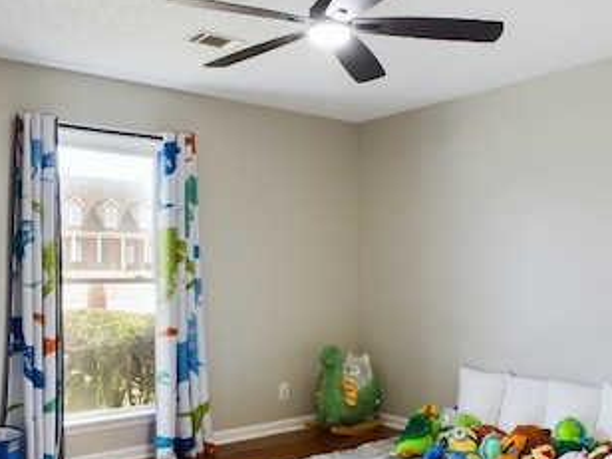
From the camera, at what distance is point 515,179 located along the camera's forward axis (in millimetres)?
4620

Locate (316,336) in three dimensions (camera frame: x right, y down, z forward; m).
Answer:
(0.09, 0.89, 5.45)

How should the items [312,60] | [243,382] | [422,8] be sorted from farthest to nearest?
[243,382]
[312,60]
[422,8]

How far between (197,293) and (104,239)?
2.38ft

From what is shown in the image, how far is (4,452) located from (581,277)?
3.56 m

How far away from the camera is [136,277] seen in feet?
15.1

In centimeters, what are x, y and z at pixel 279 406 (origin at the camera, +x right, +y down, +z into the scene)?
(-22, 140, 519)

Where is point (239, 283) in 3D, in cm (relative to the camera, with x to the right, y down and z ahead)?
(-51, 41, 502)

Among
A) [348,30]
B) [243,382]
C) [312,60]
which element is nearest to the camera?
[348,30]

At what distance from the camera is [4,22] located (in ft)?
11.3

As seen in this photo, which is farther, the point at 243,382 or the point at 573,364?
the point at 243,382

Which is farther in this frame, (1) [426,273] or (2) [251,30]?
(1) [426,273]

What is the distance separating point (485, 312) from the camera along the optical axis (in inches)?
187

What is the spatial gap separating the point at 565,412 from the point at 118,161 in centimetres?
332

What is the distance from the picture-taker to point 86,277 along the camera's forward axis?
438cm

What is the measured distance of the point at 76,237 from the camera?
14.3 ft

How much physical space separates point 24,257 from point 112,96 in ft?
4.05

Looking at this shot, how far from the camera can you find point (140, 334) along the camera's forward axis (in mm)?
4627

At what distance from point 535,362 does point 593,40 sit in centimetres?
203

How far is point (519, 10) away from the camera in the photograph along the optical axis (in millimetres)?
3377

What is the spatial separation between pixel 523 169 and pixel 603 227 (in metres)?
0.68

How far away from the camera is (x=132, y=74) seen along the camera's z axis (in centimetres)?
440
